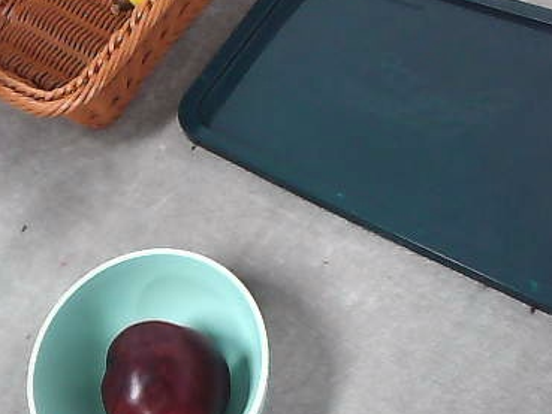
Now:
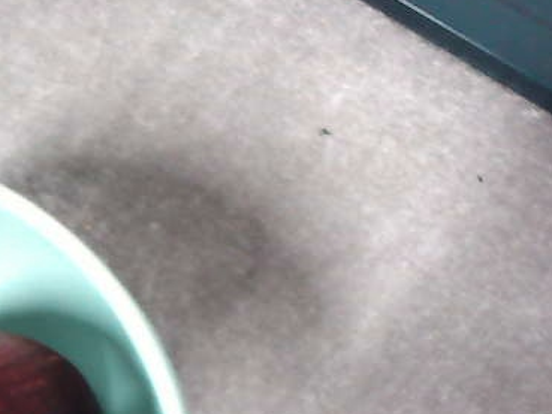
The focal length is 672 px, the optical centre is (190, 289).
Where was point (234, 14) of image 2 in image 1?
[287, 221]
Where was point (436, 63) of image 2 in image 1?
[369, 236]
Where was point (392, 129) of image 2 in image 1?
[353, 260]
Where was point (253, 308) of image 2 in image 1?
[298, 332]
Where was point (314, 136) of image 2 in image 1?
[321, 264]
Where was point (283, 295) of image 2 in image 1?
[311, 326]
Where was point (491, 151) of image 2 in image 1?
[393, 267]
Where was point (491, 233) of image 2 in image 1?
[395, 297]
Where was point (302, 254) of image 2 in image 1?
[318, 309]
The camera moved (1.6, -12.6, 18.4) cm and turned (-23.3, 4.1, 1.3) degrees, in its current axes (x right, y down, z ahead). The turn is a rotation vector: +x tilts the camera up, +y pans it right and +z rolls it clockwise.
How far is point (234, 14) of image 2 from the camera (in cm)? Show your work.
In image 1: (287, 221)
Lens distortion: small
Corrected for the turn = (287, 221) rotated by (23.3, -4.1, -1.3) degrees = (242, -85)
Parallax in y = -85 - 14 = -99 px
Pixels from centre = -85 - 289 = -374 px
Depth = (focal length × move down - pixels from centre × move ahead) / parallax = (672 × (-12.6) - (-374) × 18.4) / (-99) = (-8467.2 - (-6881.6)) / (-99) = -1585.6 / (-99) = 16.0 cm
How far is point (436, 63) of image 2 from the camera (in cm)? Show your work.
In image 1: (369, 236)
Lens distortion: small
Corrected for the turn = (369, 236) rotated by (23.3, -4.1, -1.3) degrees = (332, -66)
Parallax in y = -66 - 63 = -129 px
Pixels from centre = -66 - 289 = -355 px
Depth = (focal length × move down - pixels from centre × move ahead) / parallax = (672 × (-12.6) - (-355) × 18.4) / (-129) = (-8467.2 - (-6532)) / (-129) = -1935.2 / (-129) = 15.0 cm
